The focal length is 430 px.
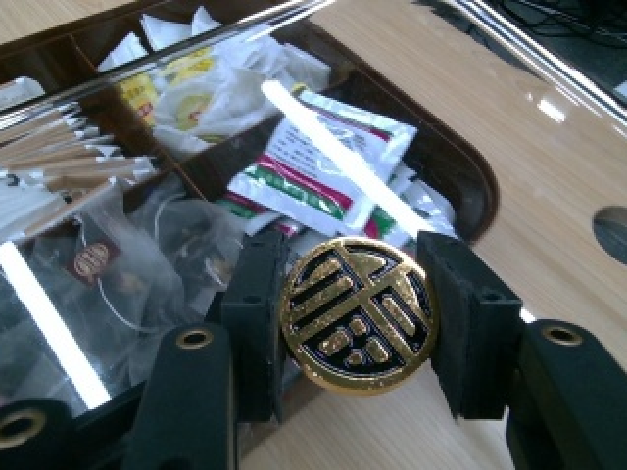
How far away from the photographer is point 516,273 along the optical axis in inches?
10.26

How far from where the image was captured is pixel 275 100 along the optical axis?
24.8 centimetres

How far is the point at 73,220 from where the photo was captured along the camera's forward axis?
196 millimetres

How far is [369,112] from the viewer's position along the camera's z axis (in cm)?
26.3

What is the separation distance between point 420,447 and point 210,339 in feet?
0.577

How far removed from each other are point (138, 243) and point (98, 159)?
0.067 meters

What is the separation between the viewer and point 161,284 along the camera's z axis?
17.9 centimetres

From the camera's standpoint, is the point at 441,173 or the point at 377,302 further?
the point at 441,173

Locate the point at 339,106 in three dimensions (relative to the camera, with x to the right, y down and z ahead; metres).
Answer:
(0.015, -0.073, 0.243)

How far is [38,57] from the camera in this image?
0.832 ft

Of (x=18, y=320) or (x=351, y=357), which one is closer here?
(x=351, y=357)

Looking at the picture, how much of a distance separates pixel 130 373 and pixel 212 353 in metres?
0.123

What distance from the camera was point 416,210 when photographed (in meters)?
0.220

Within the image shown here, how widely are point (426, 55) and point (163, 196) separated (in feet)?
0.890

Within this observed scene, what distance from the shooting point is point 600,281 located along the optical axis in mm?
262

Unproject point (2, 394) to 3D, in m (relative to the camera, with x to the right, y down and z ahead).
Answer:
(-0.117, 0.060, 0.159)

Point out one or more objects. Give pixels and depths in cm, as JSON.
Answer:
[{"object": "tea bags", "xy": [96, 282], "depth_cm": 17.5}]

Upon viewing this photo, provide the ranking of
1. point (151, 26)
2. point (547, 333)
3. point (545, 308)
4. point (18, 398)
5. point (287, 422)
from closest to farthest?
1. point (547, 333)
2. point (18, 398)
3. point (287, 422)
4. point (545, 308)
5. point (151, 26)
